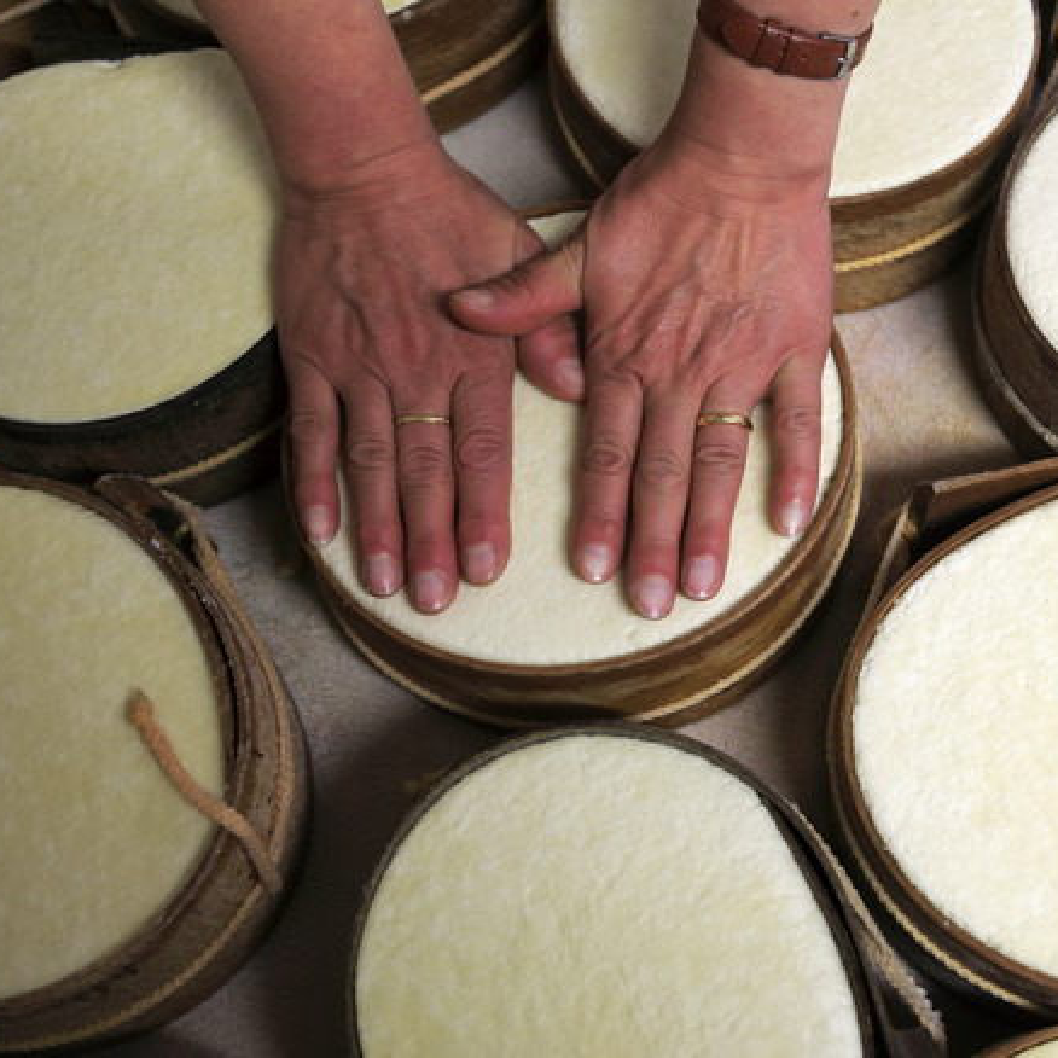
> What gripper opening do I need for the brown leather cord at (201, 795)?
0.8 centimetres
> How far does the brown leather cord at (201, 795) lie from the point of view of this shot?
a. 68.7 centimetres b. 119.0 centimetres
a.
